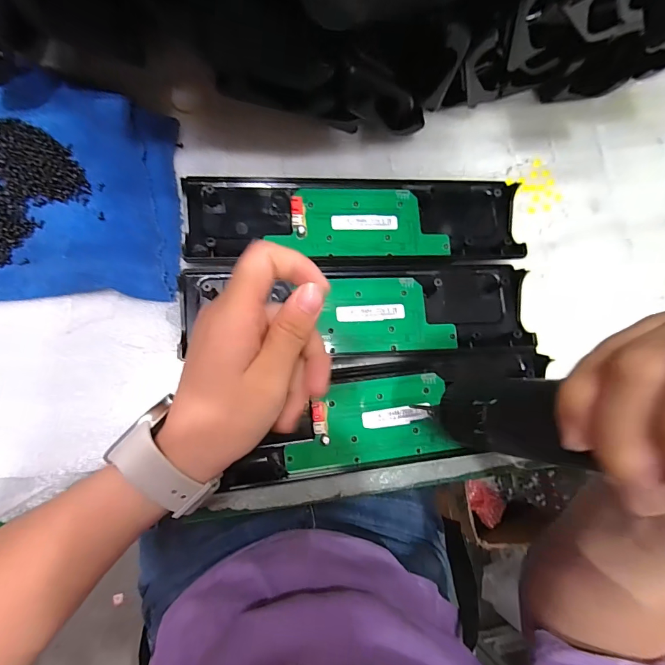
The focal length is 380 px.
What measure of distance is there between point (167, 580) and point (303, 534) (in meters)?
0.15

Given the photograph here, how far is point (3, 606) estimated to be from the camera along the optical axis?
165 mm

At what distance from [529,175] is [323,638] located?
38.5 cm

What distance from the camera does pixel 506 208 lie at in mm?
319

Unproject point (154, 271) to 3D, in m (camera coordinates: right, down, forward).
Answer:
(-0.124, -0.041, 0.254)

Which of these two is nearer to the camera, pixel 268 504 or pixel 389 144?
pixel 268 504

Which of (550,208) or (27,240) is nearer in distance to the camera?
(27,240)

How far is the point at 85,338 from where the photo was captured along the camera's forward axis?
0.796 feet

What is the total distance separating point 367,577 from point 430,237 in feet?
0.99

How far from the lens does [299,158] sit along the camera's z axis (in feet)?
1.00

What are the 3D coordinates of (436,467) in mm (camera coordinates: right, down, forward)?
(73, 99, 278)

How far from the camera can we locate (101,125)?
0.853 ft

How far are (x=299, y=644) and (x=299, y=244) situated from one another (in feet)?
0.91

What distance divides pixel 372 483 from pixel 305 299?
0.15m

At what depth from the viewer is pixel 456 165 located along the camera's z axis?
32.6 cm

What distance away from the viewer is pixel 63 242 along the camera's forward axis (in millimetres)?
246

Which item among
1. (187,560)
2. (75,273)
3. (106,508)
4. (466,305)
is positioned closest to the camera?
(106,508)

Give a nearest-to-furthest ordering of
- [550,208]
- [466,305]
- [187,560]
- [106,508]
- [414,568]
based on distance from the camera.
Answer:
[106,508] < [466,305] < [550,208] < [187,560] < [414,568]

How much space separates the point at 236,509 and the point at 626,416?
219 millimetres

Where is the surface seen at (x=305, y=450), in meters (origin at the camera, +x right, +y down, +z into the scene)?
(-0.019, 0.079, 0.248)

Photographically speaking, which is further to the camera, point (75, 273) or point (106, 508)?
point (75, 273)

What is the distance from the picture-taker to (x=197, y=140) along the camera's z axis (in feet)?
0.93

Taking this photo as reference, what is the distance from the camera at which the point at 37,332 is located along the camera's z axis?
0.24 meters
